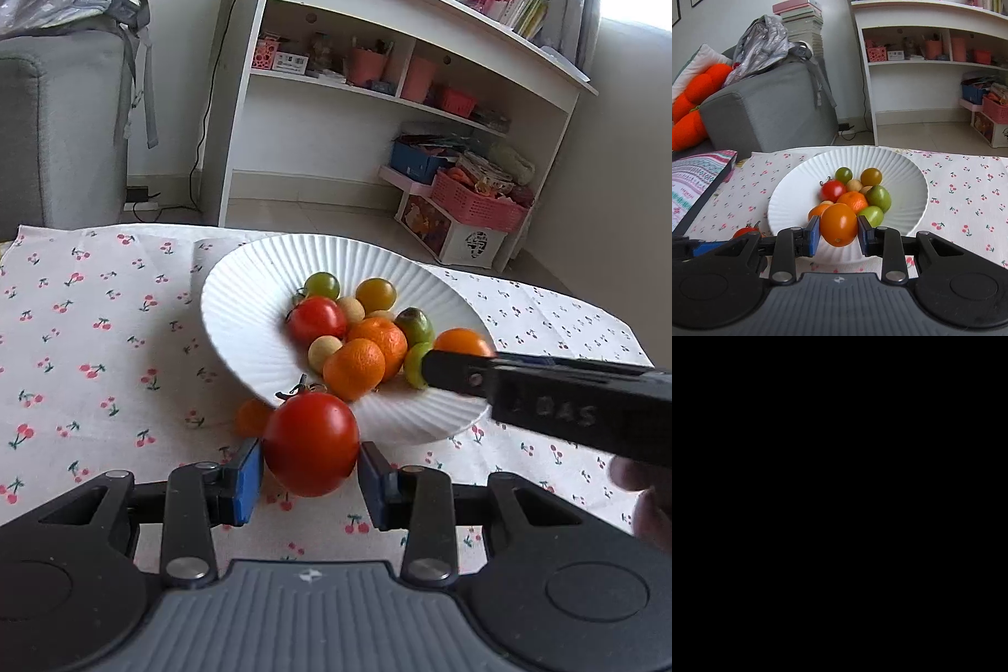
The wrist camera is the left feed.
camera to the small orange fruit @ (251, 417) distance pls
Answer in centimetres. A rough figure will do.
22
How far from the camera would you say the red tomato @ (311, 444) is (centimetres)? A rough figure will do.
14
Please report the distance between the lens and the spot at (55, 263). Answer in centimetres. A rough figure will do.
29
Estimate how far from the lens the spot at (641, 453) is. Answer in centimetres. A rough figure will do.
9
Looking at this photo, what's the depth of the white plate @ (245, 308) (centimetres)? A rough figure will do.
28
